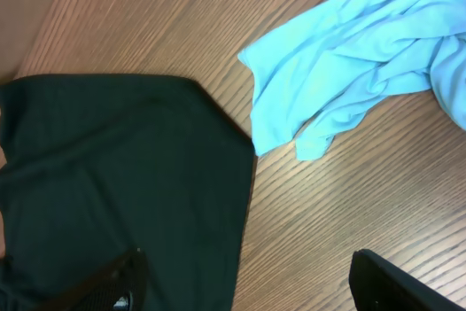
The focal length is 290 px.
- Along the gripper frame's vertical axis, how far is the light blue cloth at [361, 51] from where the gripper points? Measure in mm. Count up as positive.
= +52
- I need the approach-axis distance from the fingertips to the light blue cloth. Measure in mm.
= 201
- How far ahead of the fingertips is the black fabric at [123, 177], measured along the gripper's pointing direction? Measure in mm.
= 299
- Relative to where the hand is now, is the black fabric at [123, 177] left or right?
= left
- Sideways distance, fingertips to the light blue cloth? Measure in mm. Use signs: + is right.
= +100
